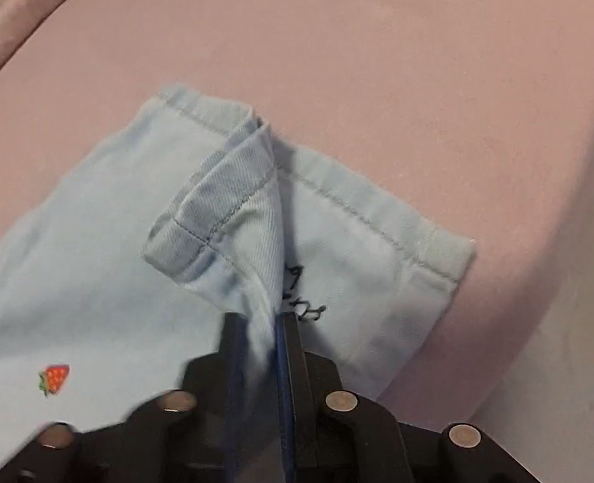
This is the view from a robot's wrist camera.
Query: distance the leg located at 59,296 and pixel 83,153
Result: 11.7 cm
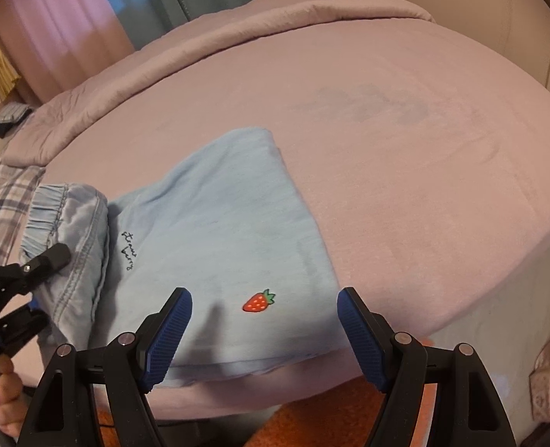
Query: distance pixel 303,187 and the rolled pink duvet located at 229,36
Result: 59.6 cm
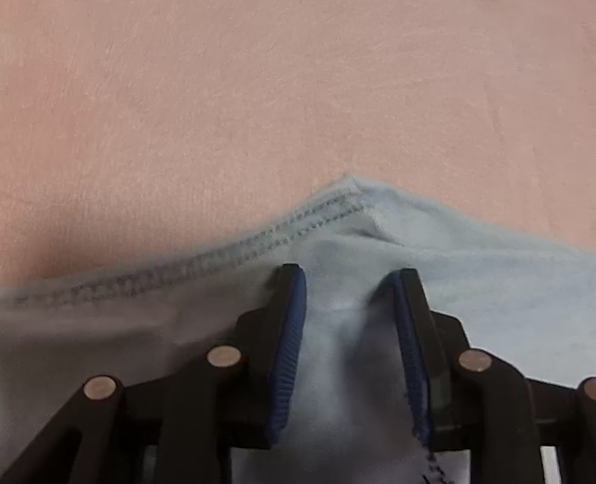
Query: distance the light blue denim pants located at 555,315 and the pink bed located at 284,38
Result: 15.1 cm
